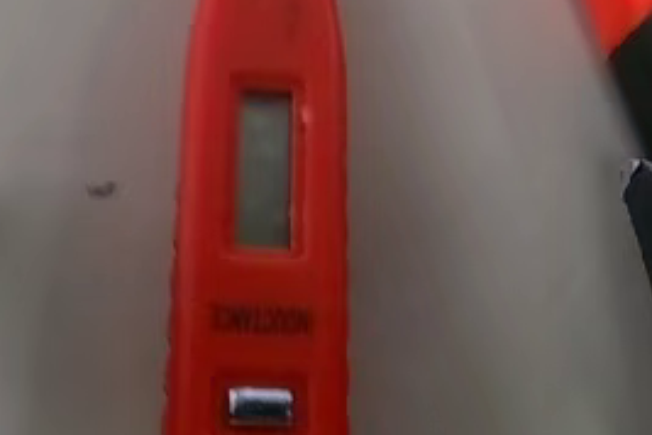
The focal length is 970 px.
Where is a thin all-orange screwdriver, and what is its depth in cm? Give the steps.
Position in the image: (255, 265)
Opposite edges: (179, 167), (345, 167)
Size in pixels = 345 - 179 = 166 px
Real size ≈ 1.6 cm
Depth = focal length · real size / size in pixels = 970 · 1.6 / 166 = 9.3 cm
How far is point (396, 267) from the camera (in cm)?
10.2
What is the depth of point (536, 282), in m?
0.102
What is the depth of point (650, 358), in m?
0.099
